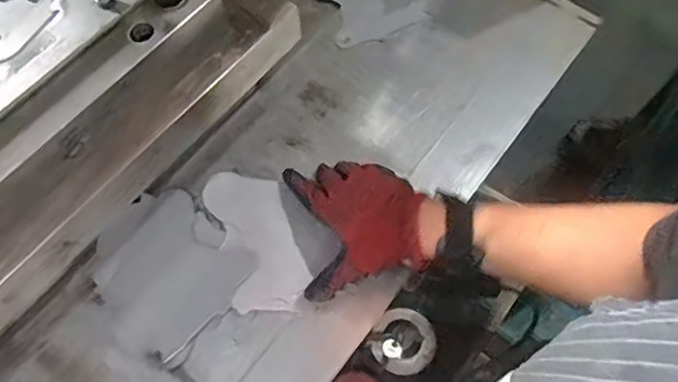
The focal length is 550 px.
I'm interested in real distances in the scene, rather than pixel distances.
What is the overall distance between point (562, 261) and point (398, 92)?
0.983 feet

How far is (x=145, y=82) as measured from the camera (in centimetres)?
44.4

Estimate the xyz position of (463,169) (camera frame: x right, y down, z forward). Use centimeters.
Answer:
(13.5, -2.5, 60.8)

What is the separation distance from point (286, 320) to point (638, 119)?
1213 millimetres

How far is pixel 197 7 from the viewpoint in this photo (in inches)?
17.44

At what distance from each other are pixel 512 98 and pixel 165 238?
41.4cm

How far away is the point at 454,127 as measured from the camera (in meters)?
0.62

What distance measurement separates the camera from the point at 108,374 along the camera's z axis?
52.0cm

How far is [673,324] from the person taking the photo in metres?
0.23

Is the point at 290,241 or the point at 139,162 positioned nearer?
the point at 139,162

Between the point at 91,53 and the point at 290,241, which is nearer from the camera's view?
the point at 91,53

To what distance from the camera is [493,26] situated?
0.68m

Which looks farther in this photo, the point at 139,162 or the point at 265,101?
the point at 265,101

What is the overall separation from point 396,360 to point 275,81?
341 mm

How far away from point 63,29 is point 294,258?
0.954 ft

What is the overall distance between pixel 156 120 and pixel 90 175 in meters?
0.07

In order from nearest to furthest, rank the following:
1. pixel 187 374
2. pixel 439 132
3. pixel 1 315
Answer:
pixel 1 315
pixel 187 374
pixel 439 132

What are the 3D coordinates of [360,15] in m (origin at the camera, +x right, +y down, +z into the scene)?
(0.026, -0.222, 0.685)

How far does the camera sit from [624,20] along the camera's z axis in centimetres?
217.4

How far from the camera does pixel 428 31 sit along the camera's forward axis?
0.67m

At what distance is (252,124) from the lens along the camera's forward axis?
62.9 centimetres

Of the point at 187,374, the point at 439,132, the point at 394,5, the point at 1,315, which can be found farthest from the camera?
the point at 394,5

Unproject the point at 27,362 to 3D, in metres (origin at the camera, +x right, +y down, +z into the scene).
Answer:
(-0.299, 0.163, 0.527)
